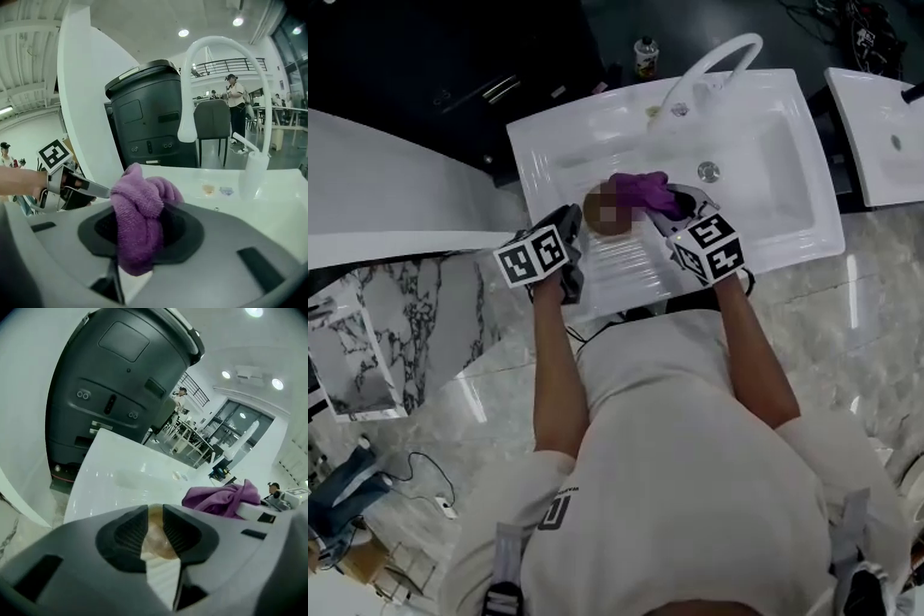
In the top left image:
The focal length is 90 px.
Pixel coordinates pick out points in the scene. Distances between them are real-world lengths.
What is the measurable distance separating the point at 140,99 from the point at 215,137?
88.7 cm

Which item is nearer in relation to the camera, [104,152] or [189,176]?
[189,176]

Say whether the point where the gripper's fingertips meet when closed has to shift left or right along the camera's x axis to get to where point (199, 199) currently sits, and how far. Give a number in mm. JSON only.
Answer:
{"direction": "right", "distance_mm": 153}

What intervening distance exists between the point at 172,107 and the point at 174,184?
391 millimetres

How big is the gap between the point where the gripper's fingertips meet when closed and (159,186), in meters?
0.031

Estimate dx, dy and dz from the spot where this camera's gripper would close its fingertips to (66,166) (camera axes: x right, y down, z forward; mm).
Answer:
(-150, -25, 25)

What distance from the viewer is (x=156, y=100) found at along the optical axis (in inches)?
18.21

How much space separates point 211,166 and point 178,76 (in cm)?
119.2

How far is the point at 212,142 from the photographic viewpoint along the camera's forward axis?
1.775 m

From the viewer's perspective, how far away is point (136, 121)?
534 mm

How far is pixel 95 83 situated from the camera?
0.437m

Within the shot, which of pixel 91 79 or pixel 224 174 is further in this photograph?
pixel 91 79

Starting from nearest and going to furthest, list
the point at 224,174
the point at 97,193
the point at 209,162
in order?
the point at 97,193
the point at 224,174
the point at 209,162

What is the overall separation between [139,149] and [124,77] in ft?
1.493

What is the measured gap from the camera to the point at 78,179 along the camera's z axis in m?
0.149

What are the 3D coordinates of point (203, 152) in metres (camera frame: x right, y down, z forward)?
(0.898, -0.014, 1.566)

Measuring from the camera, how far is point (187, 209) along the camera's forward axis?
0.068 m

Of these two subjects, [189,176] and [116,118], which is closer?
[189,176]

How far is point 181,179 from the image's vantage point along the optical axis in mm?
309

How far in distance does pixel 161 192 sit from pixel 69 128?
24.88 inches

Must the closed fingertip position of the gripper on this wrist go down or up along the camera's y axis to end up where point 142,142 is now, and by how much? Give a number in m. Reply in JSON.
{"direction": "up", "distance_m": 0.126}

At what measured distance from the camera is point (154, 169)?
15.39 inches

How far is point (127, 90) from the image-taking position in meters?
0.477

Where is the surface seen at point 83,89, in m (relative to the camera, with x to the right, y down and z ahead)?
(-0.411, -0.388, 0.374)

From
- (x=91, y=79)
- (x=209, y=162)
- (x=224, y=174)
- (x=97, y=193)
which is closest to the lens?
(x=97, y=193)

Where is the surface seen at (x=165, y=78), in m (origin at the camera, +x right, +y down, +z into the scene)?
(0.076, -0.417, 0.414)

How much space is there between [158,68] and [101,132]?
1.645 feet
